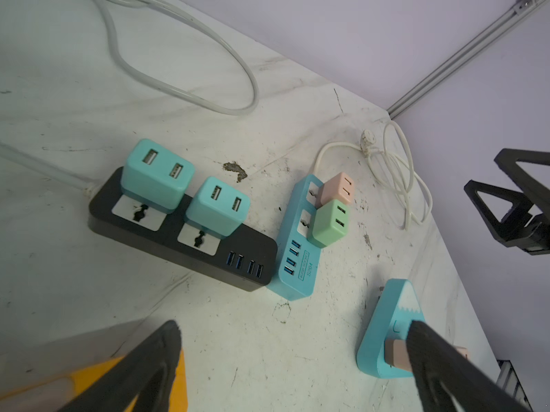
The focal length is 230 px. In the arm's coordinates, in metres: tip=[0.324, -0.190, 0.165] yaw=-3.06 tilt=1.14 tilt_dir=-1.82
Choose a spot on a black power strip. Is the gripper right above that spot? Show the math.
Black power strip: at (185, 249)
Spot straight below the gripper: (192, 351)
Gap right in the picture ≈ -0.030 m
Gap up in the picture ≈ 0.068 m
Picture right, in the arm's axes = (cos(yaw), sin(yaw)) = (cos(-3.06), sin(-3.06)) = (-0.997, -0.082)
Picture up, in the arm's axes = (-sin(yaw), cos(yaw)) = (0.082, -0.997)
Move = gap right × picture right + gap up × picture up = -0.030 × (-0.997, -0.082) + 0.068 × (0.082, -0.997) = (0.035, -0.065) m
New position = tip + move = (0.324, -0.190) + (0.035, -0.065) = (0.359, -0.255) m
Distance to move = √(0.035² + (-0.065)²) = 0.074 m
Lined up (within 0.02 m)? 0.074 ≥ 0.02, so no
